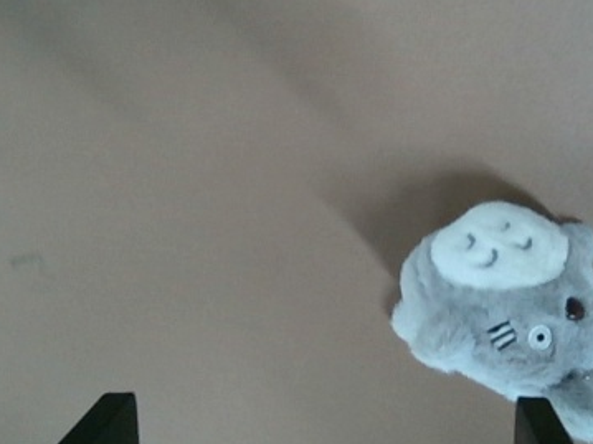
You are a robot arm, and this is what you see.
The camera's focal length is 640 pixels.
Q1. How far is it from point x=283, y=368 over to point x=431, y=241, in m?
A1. 0.137 metres

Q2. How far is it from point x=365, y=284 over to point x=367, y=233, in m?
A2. 0.030 metres

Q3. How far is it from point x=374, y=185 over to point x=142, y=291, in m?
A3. 0.144 metres

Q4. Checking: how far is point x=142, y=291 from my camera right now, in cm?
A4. 36.5 centimetres

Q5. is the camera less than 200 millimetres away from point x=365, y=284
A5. no

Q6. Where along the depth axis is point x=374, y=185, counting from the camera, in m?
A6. 0.312 metres

